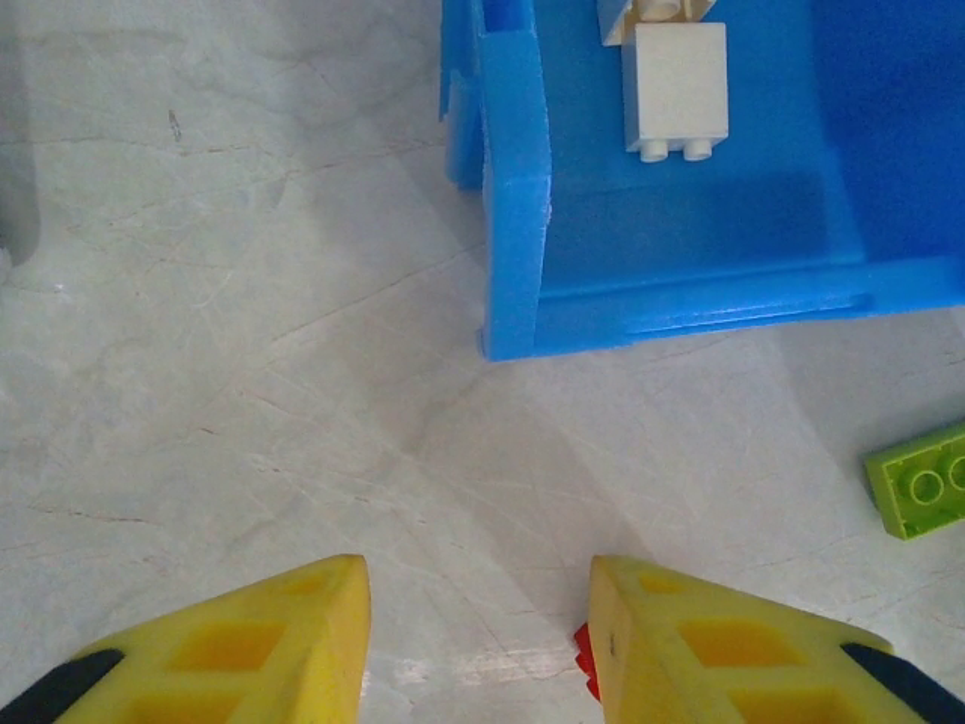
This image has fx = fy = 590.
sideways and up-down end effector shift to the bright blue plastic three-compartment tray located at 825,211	right by 5.1 inches and up by 1.1 inches
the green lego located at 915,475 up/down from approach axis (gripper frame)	down by 2.4 inches
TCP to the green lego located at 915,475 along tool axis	4.3 inches
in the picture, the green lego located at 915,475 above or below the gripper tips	above
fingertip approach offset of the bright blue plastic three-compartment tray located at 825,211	6.0 inches
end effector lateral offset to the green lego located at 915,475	right by 6.5 inches
